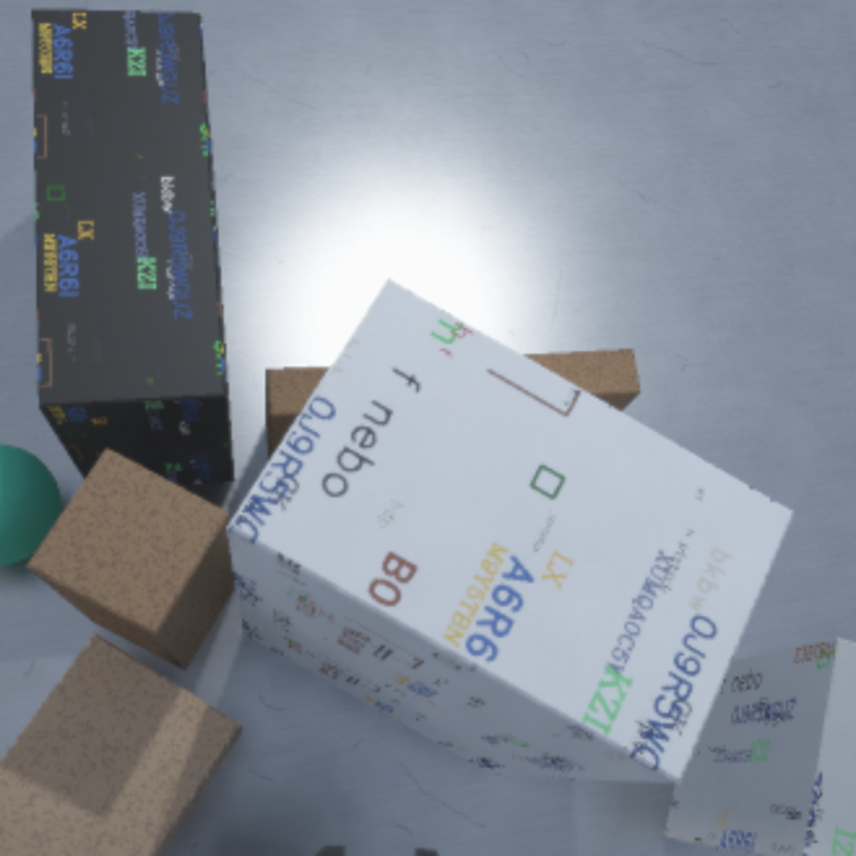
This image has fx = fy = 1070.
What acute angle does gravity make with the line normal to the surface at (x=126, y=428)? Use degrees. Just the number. 90
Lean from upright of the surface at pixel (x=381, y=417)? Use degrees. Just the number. 90
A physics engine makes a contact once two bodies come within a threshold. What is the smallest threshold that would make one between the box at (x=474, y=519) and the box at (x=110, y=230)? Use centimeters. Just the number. 3.3
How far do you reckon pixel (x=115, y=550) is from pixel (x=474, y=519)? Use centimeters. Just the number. 11.1
